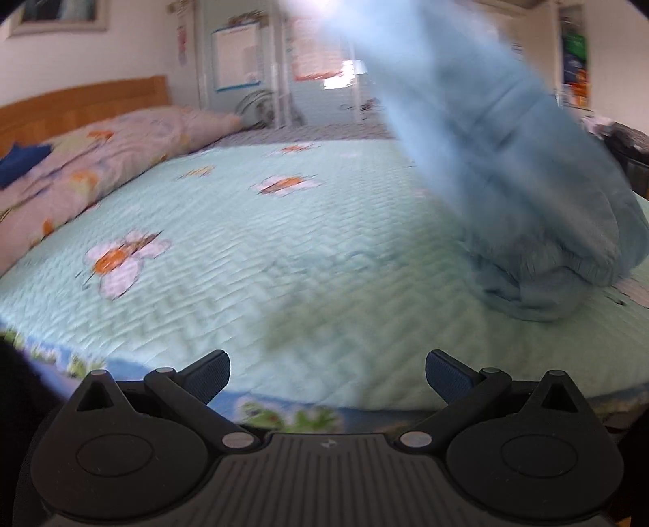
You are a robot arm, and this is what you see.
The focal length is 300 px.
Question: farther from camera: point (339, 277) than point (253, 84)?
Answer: no

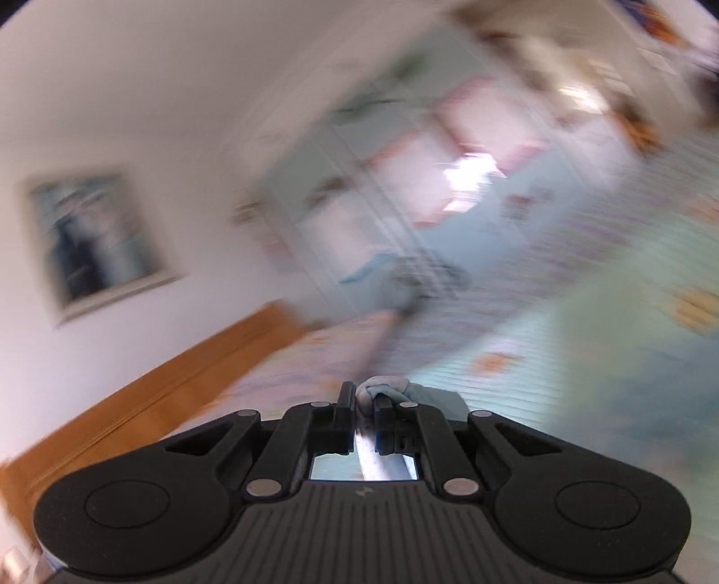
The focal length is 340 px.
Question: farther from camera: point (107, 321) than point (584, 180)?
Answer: no

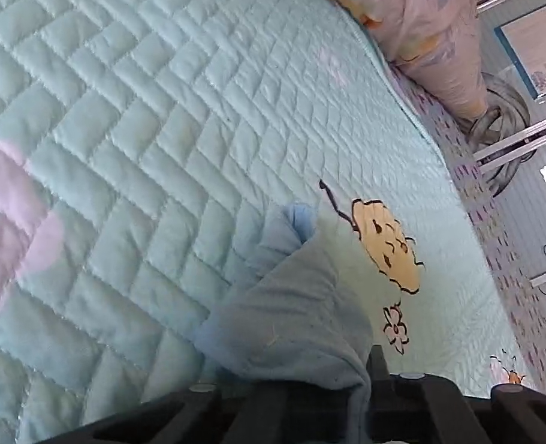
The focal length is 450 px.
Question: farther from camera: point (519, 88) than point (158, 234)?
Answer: yes

